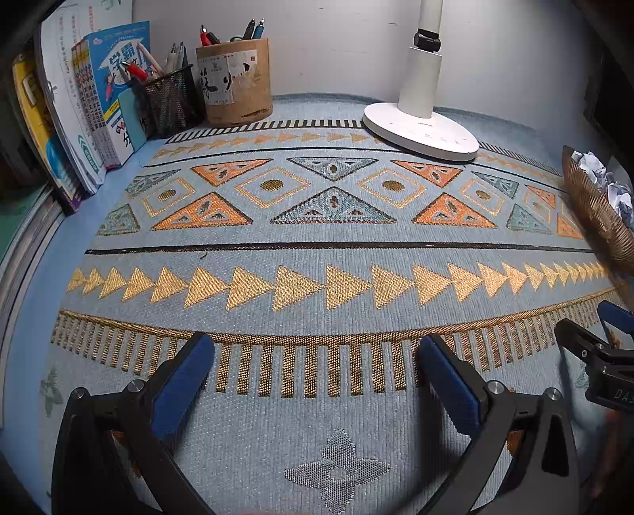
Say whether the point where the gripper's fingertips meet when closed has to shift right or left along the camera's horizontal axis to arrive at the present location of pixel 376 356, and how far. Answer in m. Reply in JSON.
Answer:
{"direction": "right", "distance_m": 0.030}

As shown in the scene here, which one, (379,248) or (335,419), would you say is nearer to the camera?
(335,419)

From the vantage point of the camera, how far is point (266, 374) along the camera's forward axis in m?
0.105

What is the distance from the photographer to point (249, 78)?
227 mm

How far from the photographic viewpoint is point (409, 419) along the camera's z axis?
9.0 cm

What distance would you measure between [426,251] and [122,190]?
0.999 feet

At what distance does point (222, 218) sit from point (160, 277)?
2.42 inches

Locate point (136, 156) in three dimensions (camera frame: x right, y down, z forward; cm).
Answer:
(-25.5, -15.5, 25.4)

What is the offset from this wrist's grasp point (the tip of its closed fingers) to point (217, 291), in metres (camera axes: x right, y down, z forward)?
(-0.055, -0.019, 0.001)

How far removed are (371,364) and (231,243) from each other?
11.2 cm

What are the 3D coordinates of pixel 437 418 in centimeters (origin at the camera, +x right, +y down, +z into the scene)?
(5.9, 7.4, 8.9)

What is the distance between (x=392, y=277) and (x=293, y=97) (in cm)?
33.7

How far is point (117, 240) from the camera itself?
15.7 centimetres

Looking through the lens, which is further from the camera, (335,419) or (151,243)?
(151,243)

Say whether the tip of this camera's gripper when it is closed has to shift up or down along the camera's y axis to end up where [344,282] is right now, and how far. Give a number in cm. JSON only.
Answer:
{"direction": "up", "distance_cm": 2.5}

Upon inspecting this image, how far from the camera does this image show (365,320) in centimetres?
12.2

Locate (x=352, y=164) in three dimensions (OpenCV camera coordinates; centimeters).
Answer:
(3.5, -9.2, 20.9)

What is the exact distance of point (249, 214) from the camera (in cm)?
16.9

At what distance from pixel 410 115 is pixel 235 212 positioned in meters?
0.270

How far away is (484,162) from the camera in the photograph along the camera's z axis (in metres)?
0.238

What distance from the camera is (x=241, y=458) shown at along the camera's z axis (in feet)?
0.261

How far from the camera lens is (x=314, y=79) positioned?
0.973 ft

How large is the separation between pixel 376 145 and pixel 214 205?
0.581 ft

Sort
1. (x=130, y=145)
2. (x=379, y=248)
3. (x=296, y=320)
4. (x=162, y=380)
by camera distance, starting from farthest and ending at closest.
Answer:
(x=130, y=145), (x=379, y=248), (x=296, y=320), (x=162, y=380)

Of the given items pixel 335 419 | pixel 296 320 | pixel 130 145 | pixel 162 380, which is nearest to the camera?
pixel 162 380

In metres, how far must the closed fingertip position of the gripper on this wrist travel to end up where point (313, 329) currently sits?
0.012
